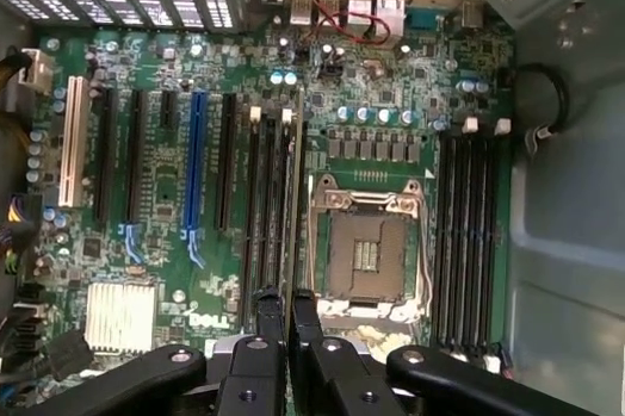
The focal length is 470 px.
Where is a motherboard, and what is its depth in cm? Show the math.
Location: (173, 140)
Opposite edges: (42, 199), (507, 179)
Size in the image = √((507 − 42)² + (199 − 179)²) = 465 px
Real size ≈ 30.8 cm
Depth = focal length × real size / size in the image = 470 × 30.8 / 465 = 31.1 cm
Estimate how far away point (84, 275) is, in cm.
31.6
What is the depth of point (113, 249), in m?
0.316
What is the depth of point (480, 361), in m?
0.285
